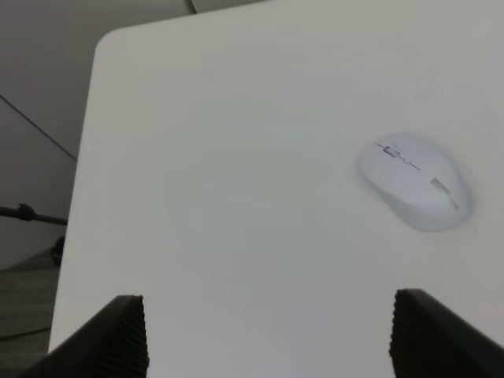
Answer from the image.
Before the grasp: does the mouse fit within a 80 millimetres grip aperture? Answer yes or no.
Yes.
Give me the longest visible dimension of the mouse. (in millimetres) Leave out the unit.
101
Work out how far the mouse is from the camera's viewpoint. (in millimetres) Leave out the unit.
396
